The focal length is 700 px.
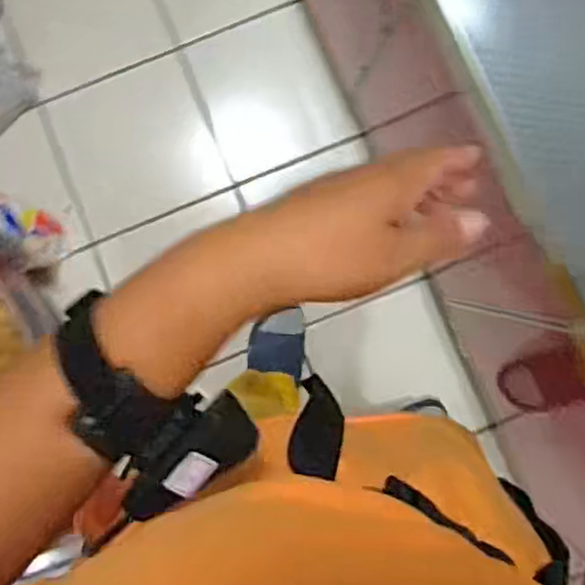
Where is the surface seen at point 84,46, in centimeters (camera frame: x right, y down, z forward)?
(-41.6, -49.2, 129.1)

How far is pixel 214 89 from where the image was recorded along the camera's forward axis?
50.96 inches

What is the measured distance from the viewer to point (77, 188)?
1.308m

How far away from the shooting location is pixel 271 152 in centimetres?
134.3

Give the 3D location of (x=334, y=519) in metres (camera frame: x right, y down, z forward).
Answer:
(0.016, 0.094, 0.322)

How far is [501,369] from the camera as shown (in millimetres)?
1273

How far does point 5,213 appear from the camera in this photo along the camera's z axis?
114.4 cm

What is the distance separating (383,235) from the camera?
1.118ft

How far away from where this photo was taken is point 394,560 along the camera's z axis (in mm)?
303

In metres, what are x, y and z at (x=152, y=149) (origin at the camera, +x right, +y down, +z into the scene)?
(-0.280, -0.287, 1.321)

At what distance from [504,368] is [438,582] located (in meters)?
1.021

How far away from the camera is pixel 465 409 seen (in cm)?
130.9

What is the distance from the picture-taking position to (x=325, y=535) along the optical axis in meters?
0.305
